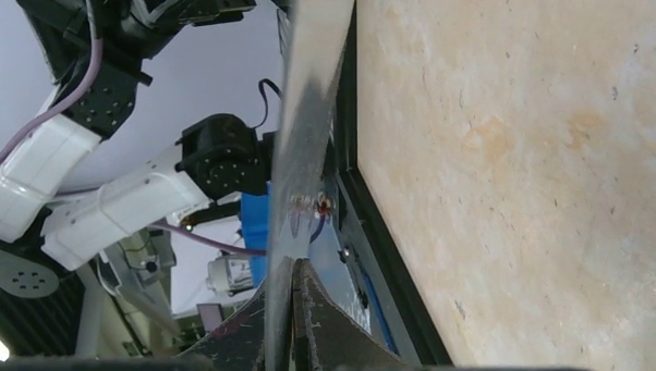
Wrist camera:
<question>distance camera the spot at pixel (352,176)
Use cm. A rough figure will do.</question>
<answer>41 centimeters</answer>
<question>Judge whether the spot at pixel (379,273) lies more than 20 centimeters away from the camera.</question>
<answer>yes</answer>
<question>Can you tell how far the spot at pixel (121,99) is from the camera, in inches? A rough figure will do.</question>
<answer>17 inches</answer>
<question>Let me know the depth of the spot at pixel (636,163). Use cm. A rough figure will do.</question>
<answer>12 centimeters</answer>
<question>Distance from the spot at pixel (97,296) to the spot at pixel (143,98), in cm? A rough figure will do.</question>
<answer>459 centimeters</answer>
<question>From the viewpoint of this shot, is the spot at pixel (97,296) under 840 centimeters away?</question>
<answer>yes</answer>
